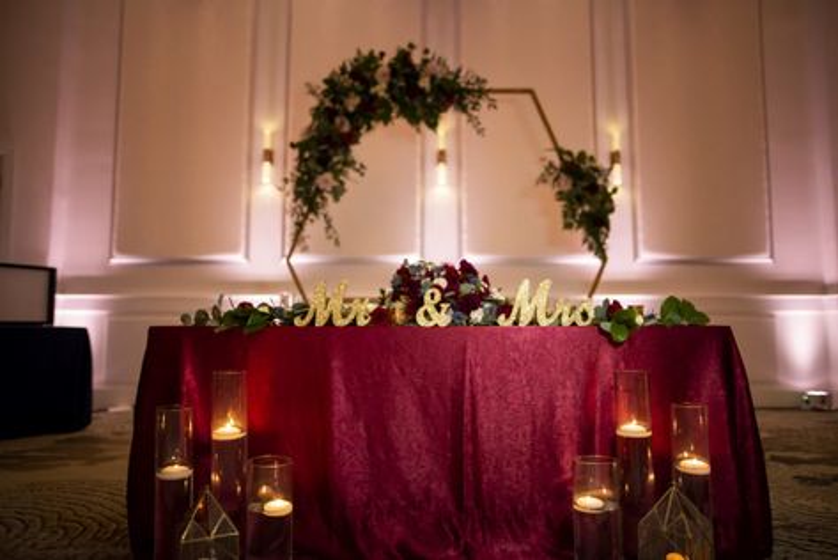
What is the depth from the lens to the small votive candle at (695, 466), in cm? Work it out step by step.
Opposite edges: (675, 465), (710, 469)
Real size across the view ≈ 8.6 cm
Size in pixels = sqrt((710 - 675)^2 + (469 - 465)^2) = 35 px
Focal length ≈ 550 px
Depth = focal length * real size / size in pixels = 550 * 8.6 / 35 = 135.1 cm
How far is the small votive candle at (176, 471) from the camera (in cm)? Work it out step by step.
Opposite edges: (155, 475), (192, 469)
Real size across the view ≈ 9.3 cm
Size in pixels = sqrt((192 - 155)^2 + (475 - 469)^2) = 37 px
Depth = focal length * real size / size in pixels = 550 * 9.3 / 37 = 138.2 cm
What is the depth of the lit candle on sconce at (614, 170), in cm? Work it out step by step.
Opposite edges: (615, 149), (616, 187)
Real size across the view ≈ 28.9 cm
Size in pixels = sqrt((616 - 615)^2 + (187 - 149)^2) = 38 px
Depth = focal length * real size / size in pixels = 550 * 28.9 / 38 = 418.3 cm
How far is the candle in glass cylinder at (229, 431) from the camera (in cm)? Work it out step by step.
Opposite edges: (211, 434), (246, 434)
Real size across the view ≈ 9.3 cm
Size in pixels = 246 - 211 = 35 px
Depth = focal length * real size / size in pixels = 550 * 9.3 / 35 = 146.1 cm
